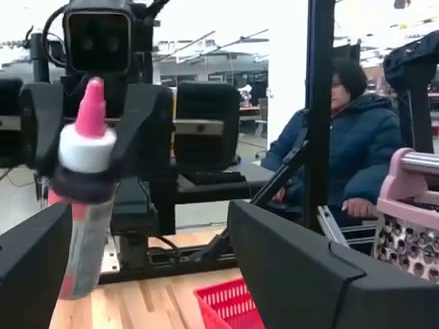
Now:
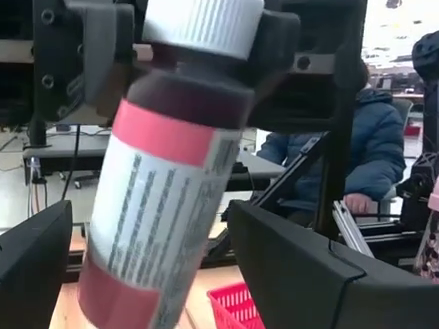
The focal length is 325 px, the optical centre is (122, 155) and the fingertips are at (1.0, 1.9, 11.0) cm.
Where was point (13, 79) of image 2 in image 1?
[13, 136]
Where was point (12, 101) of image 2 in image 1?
[13, 151]
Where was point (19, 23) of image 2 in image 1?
[16, 103]
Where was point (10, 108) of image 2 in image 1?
[12, 156]
